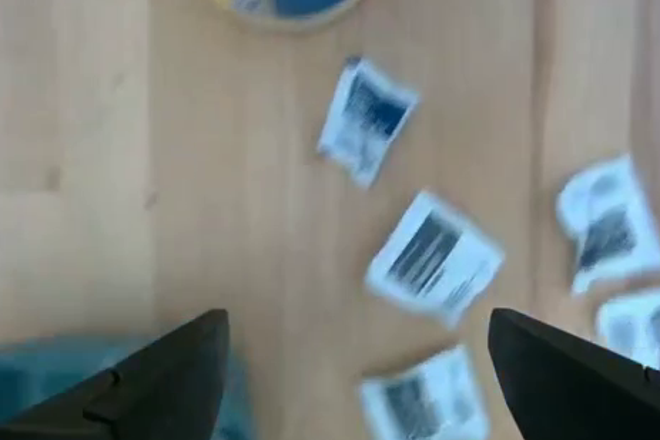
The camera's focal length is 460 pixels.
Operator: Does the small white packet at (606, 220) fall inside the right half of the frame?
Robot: yes
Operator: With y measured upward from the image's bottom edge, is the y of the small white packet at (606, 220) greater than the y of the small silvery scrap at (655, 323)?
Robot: yes
